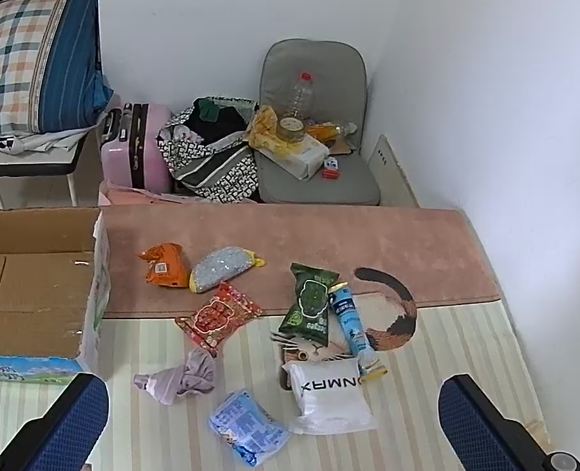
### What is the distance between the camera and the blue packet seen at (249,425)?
47.2 cm.

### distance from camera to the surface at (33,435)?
7.0 cm.

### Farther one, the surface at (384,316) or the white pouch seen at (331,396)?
The surface at (384,316).

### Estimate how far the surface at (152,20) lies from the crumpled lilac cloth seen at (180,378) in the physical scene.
114.2 cm.

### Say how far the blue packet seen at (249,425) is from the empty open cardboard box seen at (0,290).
47.3 cm.

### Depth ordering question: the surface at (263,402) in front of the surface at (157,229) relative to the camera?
Yes.

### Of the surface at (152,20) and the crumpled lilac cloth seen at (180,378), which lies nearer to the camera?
The crumpled lilac cloth seen at (180,378).

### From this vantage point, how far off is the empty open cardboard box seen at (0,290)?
53.8 cm.

